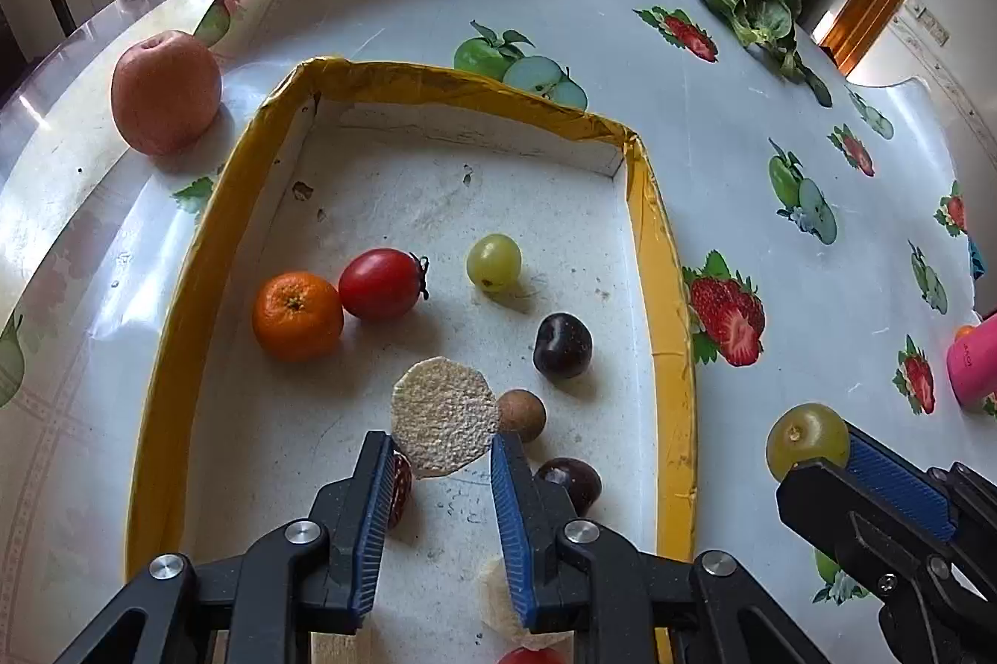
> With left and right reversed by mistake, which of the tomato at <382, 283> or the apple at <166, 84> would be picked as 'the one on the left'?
the tomato
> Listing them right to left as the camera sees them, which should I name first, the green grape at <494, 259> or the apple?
the green grape
